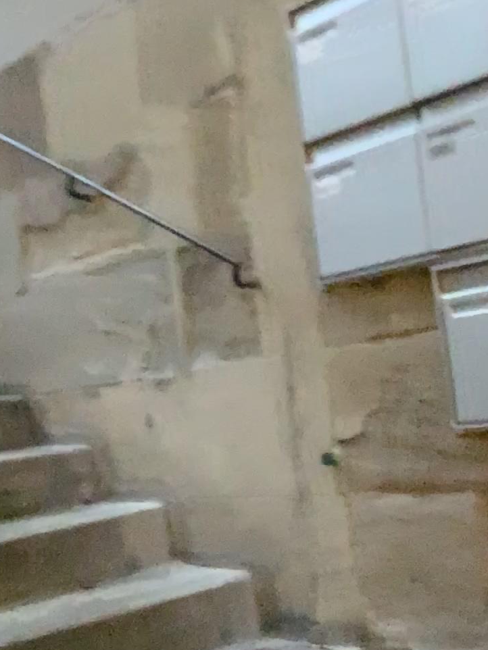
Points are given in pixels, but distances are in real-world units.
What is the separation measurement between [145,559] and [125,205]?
959 mm

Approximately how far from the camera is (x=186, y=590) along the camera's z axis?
2412 mm

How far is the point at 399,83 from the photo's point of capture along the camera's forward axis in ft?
7.37

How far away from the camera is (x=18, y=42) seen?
11.2 feet

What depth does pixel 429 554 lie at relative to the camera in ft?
7.39

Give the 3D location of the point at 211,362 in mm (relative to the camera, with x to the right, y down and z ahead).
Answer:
(-82, 93, 2721)

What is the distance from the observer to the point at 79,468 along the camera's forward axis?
2.91 meters

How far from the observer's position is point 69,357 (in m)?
3.19

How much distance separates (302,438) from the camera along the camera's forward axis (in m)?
2.48

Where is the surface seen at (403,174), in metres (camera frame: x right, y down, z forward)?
(0.32, -0.30, 2.23)

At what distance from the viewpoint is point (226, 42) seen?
2698 millimetres

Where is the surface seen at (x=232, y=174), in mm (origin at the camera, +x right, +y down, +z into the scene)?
(-31, -367, 2662)

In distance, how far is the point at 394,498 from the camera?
232 cm
